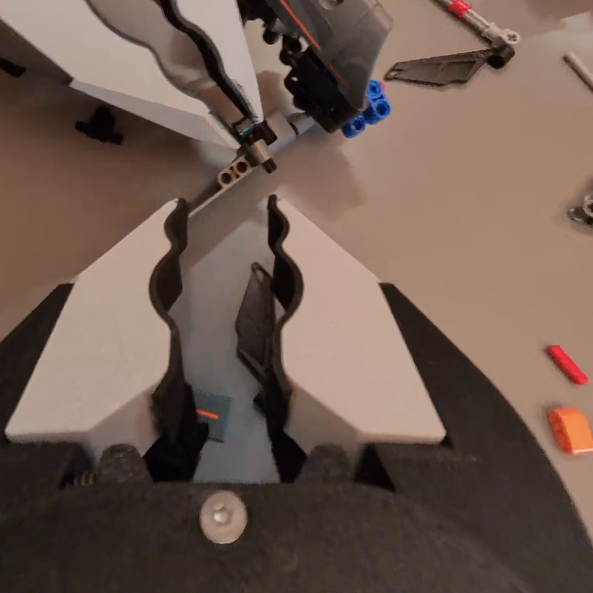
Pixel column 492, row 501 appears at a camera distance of 65 mm.
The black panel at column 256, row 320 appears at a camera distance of 166 mm.
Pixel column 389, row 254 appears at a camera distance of 180 mm.
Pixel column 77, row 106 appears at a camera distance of 170 mm.
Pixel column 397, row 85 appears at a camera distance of 192 mm.
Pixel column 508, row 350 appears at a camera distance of 180 mm.
